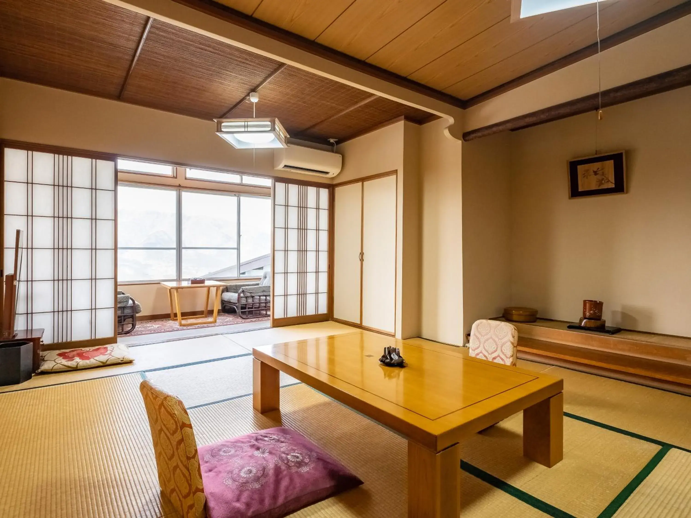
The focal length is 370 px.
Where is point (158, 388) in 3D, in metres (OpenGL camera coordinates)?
(-0.70, -0.48, -1.38)

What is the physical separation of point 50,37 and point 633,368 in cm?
541

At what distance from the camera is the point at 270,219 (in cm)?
603

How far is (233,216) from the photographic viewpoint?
7.77 metres

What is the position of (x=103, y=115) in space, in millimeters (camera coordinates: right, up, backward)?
(-2688, 1601, -4137)

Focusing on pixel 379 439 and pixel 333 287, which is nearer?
pixel 379 439

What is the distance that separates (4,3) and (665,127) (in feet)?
18.6

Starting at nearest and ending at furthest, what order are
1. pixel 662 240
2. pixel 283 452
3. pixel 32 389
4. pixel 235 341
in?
1. pixel 283 452
2. pixel 32 389
3. pixel 662 240
4. pixel 235 341

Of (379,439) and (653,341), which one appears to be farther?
(653,341)

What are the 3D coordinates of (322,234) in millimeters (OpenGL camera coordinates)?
(-369, 403, -6043)

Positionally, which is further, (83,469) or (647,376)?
(647,376)

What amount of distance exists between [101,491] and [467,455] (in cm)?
179

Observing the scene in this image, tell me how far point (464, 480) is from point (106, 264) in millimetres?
4297

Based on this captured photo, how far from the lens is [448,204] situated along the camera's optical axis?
4.46 metres

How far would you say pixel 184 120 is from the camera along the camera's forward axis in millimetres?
4645

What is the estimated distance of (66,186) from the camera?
404 cm

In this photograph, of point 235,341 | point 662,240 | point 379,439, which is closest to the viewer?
point 379,439

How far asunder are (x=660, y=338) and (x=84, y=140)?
6.12 meters

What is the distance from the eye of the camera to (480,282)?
177 inches

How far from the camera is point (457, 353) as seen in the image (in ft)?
7.84

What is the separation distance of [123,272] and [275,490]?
6.45 meters

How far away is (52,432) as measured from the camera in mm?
2232

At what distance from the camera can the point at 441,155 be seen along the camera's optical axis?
14.9 ft
